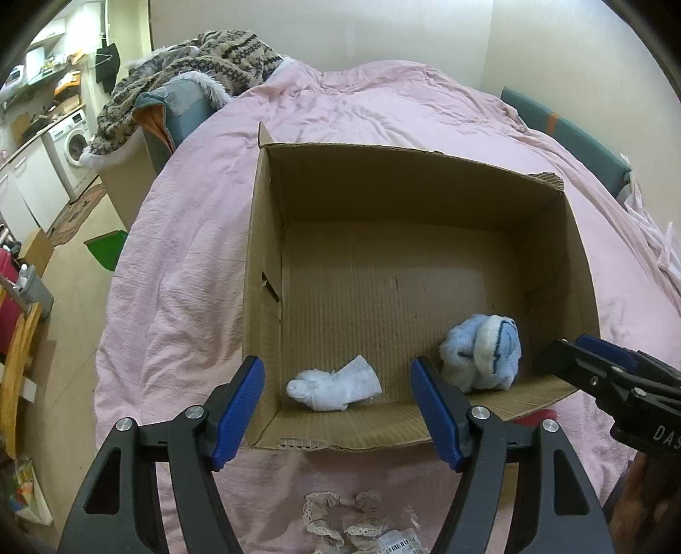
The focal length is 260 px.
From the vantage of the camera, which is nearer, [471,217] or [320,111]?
[471,217]

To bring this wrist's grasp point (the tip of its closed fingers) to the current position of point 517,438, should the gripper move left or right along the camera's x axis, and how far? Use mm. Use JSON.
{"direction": "right", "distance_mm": 58}

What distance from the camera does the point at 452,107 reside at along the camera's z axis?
0.88m

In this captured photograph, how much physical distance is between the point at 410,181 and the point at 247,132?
416 millimetres

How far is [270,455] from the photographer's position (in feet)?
0.55

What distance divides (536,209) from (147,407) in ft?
1.46

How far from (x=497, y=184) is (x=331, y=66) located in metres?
1.51

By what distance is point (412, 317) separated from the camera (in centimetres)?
23.5

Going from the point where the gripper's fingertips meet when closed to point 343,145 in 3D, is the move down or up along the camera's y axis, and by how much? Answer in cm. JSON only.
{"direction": "up", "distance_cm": 13.1}

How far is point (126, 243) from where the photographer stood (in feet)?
0.87

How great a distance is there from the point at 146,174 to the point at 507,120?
57.16 inches

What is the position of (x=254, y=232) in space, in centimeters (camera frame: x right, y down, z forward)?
(-4.6, -3.2, 13.8)

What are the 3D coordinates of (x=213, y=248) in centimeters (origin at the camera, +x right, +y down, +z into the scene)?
(-14.9, -4.9, 28.7)

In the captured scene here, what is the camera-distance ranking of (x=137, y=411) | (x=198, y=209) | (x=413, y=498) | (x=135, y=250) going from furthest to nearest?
(x=198, y=209) → (x=135, y=250) → (x=137, y=411) → (x=413, y=498)

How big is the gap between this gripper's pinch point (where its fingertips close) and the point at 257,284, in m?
0.06

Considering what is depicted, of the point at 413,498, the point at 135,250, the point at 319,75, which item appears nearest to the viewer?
the point at 413,498

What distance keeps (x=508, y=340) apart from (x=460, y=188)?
13.1 cm

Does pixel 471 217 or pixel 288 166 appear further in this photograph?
pixel 471 217

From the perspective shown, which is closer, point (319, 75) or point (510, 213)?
point (510, 213)

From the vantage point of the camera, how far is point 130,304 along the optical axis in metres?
0.23

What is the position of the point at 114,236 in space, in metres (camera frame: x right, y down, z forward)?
(-0.844, -0.203, 0.712)

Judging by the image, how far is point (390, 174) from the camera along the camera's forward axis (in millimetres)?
186

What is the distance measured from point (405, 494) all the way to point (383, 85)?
4.835 ft

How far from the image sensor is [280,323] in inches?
8.66

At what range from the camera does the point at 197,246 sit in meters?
0.28

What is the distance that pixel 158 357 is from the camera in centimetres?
21.4

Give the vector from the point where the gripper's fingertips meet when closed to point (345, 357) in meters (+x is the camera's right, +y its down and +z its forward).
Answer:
(0.007, 0.023, 0.089)
